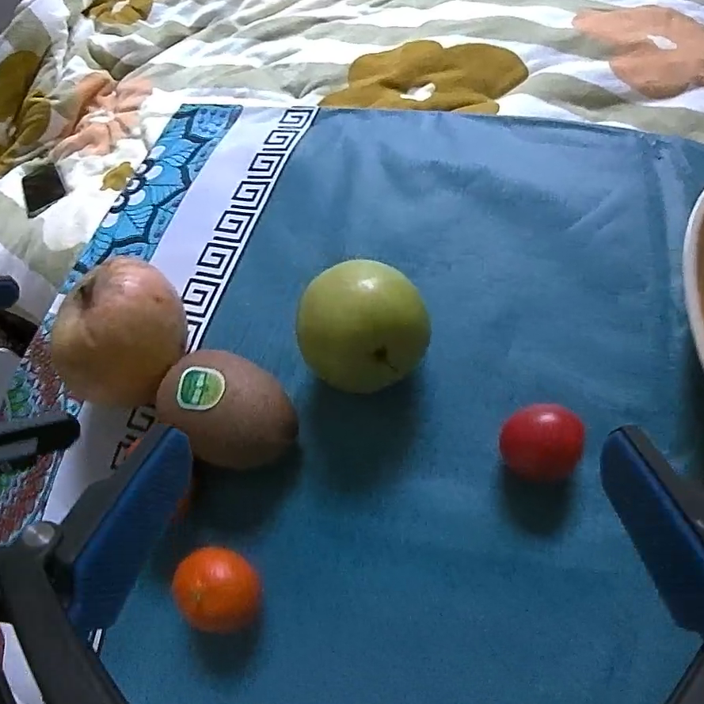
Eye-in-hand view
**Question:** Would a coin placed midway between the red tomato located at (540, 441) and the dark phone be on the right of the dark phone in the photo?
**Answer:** yes

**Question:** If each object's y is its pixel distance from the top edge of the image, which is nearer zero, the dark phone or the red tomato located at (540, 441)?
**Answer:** the dark phone

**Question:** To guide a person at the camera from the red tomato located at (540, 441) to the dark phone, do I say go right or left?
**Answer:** left

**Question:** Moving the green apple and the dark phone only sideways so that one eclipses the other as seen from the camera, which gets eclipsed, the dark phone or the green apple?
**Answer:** the dark phone

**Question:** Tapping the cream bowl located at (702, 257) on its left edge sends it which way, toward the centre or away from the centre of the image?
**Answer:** away from the centre

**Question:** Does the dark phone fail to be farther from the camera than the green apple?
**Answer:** no

